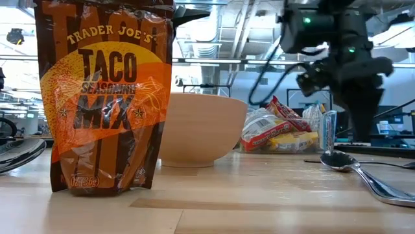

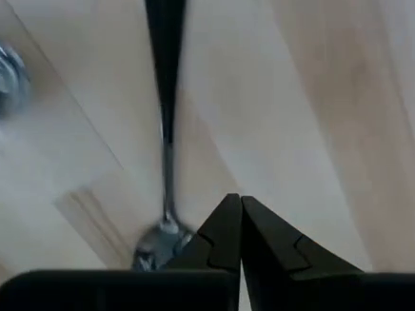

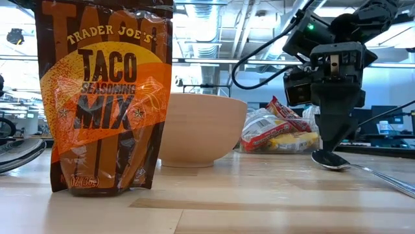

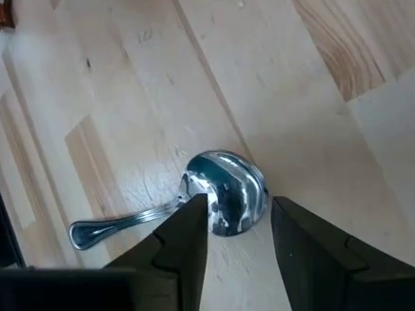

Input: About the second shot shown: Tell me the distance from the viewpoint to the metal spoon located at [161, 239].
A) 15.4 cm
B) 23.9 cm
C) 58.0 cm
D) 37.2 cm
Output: A
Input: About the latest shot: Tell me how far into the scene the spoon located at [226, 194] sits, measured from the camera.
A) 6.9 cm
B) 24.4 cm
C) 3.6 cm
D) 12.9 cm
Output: D
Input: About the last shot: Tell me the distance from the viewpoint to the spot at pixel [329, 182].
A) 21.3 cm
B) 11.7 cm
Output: B
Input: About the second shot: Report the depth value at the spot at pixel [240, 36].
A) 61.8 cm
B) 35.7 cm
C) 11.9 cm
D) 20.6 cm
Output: C
